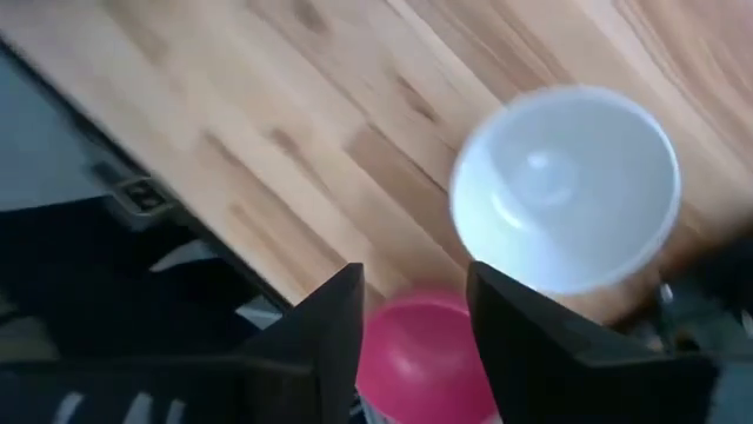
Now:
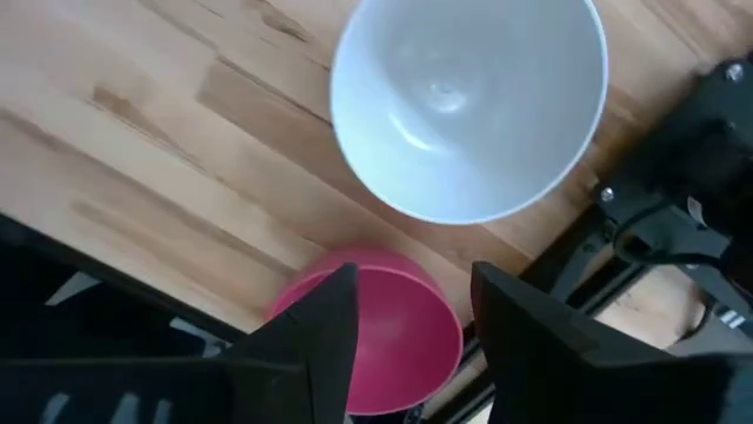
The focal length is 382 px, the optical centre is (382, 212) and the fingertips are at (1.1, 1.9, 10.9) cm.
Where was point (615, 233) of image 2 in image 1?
[669, 328]
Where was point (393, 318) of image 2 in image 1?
[457, 352]
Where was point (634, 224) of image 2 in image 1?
[687, 323]
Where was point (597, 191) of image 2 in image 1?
[657, 288]
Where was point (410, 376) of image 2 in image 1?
[462, 407]
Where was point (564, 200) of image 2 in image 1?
[626, 291]
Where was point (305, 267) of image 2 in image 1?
[391, 296]
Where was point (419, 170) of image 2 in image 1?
[507, 242]
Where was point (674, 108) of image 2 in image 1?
[744, 234]
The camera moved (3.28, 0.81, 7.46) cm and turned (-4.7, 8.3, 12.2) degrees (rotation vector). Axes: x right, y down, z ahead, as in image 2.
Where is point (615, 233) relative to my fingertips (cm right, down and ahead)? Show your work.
Match in image 1: (669, 328)
Lens distortion: small, but there's too little parallax to triangulate reliably
Depth by eye ≈ 28.7 cm
Right of the camera ≈ 17.7 cm
Down from the camera ≈ 1.6 cm
From the fingertips = (right, down, depth) − fingertips = (17.7, 1.6, 28.7) − (1.1, 1.9, 10.9) = (16.6, -0.3, 17.8) cm
If I closed now, would that point be between the fingertips? no
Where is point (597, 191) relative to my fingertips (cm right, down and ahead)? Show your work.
Match in image 1: (657, 288)
Lens distortion: small, but there's too little parallax to triangulate reliably
Depth by eye ≈ 28.8 cm
Right of the camera = (x − centre x) × depth ÷ focal length = (597 − 382) × 28.8 ÷ 382 = 16.2 cm
Down from the camera = (y − centre y) × depth ÷ focal length = (191 − 212) × 28.8 ÷ 382 = -1.6 cm
From the fingertips = (right, down, depth) − fingertips = (16.2, -1.6, 28.8) − (1.1, 1.9, 10.9) = (15.1, -3.5, 17.9) cm
If I closed now, would that point be between the fingertips? no
